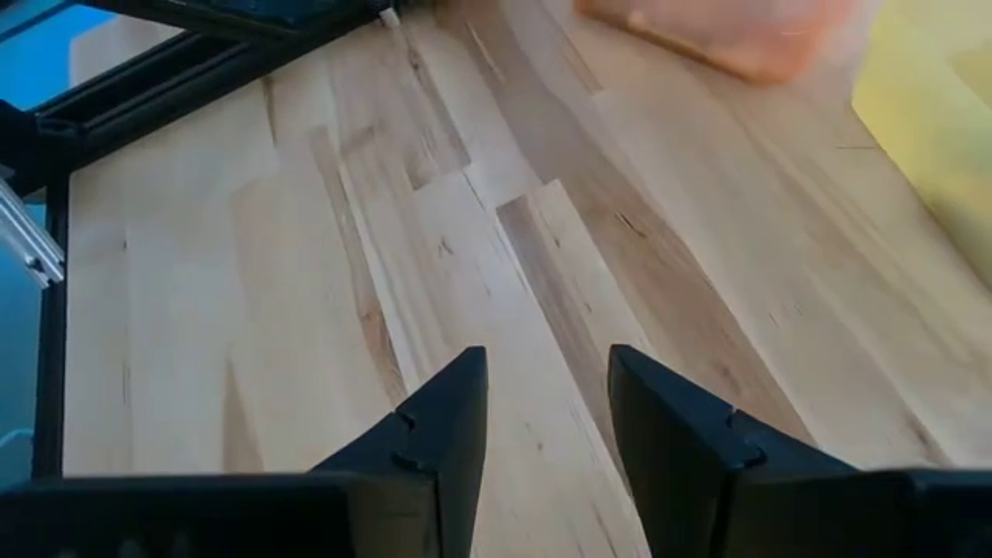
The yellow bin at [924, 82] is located 24 cm from the end effector's fingertips.
